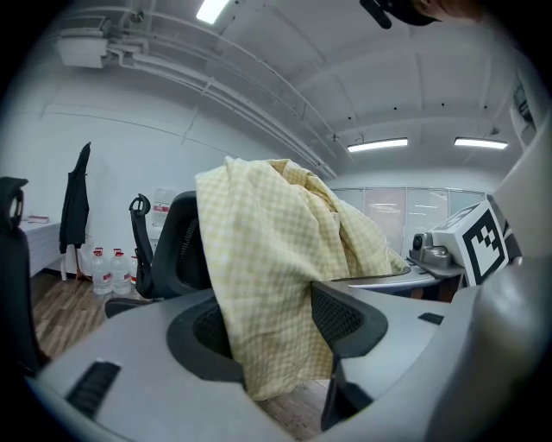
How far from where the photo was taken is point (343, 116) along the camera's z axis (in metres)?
2.295

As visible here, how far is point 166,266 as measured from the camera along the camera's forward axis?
0.145 metres

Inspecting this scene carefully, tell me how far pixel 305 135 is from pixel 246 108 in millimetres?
1944

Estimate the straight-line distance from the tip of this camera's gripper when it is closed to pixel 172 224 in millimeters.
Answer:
145

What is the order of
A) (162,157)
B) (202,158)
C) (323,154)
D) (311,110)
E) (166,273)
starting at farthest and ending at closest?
(323,154) → (311,110) → (202,158) → (162,157) → (166,273)

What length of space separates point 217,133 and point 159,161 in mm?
967

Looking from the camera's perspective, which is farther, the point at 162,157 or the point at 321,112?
the point at 321,112

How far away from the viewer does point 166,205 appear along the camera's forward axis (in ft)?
4.140

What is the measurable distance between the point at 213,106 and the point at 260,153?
3.880 feet

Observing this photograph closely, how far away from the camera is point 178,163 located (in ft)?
4.748

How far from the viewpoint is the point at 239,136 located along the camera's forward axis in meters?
2.008

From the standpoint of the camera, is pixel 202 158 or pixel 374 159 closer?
pixel 202 158

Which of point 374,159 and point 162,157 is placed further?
point 374,159

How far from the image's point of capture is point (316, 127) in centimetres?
279.9

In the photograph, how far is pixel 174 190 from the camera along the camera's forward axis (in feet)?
4.768

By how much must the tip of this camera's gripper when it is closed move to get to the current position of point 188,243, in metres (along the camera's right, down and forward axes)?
(-0.130, -0.019, 0.051)

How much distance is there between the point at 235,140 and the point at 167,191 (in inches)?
53.64

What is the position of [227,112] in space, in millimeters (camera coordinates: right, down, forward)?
(-835, -1828, 1781)

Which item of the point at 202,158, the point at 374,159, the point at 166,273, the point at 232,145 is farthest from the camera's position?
the point at 374,159

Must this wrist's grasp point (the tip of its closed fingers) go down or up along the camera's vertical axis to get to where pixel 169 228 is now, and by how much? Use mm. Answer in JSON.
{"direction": "up", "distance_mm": 42}

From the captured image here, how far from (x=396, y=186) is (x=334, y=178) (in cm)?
173.1

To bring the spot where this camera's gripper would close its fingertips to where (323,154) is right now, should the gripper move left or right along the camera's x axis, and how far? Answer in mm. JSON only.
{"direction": "right", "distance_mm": 1379}

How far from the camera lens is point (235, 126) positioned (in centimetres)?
192.3

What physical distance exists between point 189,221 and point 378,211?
3.693 meters

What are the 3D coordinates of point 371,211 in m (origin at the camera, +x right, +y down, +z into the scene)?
(2.395, -0.214, 2.860)

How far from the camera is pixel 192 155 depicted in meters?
1.557

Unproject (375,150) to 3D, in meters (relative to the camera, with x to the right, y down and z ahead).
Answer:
(2.687, -1.867, 2.780)
